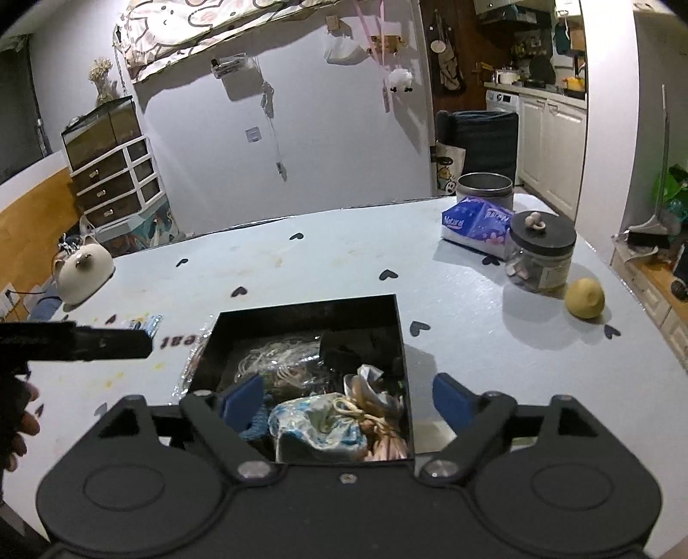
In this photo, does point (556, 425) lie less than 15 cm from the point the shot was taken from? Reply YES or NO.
YES

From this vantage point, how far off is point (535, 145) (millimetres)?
1948 mm

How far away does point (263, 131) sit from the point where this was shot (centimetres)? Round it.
109 cm

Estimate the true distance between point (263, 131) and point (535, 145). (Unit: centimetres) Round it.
201 cm

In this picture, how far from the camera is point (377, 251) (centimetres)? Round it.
52 cm

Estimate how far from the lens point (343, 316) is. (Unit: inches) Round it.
13 in

